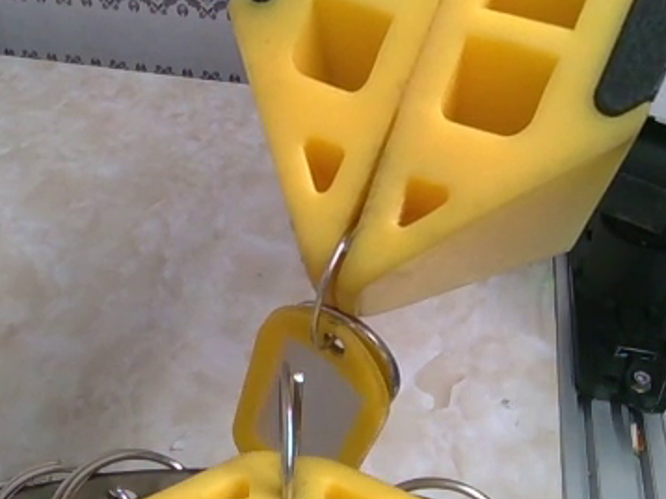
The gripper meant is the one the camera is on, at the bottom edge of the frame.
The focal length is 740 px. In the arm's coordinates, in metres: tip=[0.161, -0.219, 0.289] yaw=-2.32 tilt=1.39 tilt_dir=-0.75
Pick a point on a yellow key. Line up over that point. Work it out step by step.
Yellow key: pixel (341, 408)
Going straight down, the gripper lands: below the picture
Offset right in the picture ≈ 0.008 m
Offset up in the picture ≈ 0.014 m
Picture right, in the arm's axes = (cos(yaw), sin(yaw)) = (cos(-2.32), sin(-2.32)) = (-0.681, -0.732)
Picture up, in the arm's axes = (-sin(yaw), cos(yaw)) = (0.732, -0.681)
Move = offset right * picture right + offset up * picture up = 0.008 * (-0.681, -0.732) + 0.014 * (0.732, -0.681) = (0.005, -0.015) m
New position = tip + move = (0.161, -0.219) + (0.005, -0.015) = (0.166, -0.234) m
Distance to move = sqrt(0.005^2 + (-0.015)^2) = 0.016 m
Lined up already (within 0.02 m)? 0.016 < 0.02, so yes
